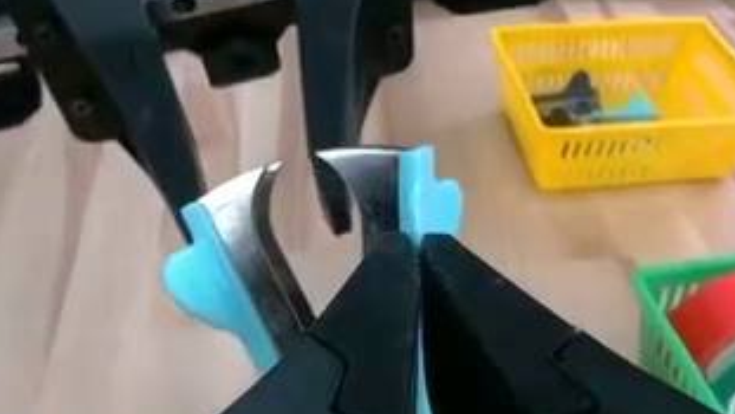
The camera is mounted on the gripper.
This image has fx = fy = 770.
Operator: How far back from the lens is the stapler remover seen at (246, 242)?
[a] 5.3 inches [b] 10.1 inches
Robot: [a] 5.3 inches
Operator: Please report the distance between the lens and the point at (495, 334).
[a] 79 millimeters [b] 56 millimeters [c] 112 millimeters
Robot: [a] 79 millimeters
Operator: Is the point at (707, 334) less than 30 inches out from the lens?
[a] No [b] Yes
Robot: [b] Yes
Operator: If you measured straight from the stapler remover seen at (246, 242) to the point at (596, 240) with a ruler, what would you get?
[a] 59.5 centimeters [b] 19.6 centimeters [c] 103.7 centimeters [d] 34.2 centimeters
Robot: [d] 34.2 centimeters
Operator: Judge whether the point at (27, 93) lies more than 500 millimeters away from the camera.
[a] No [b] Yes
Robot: [a] No
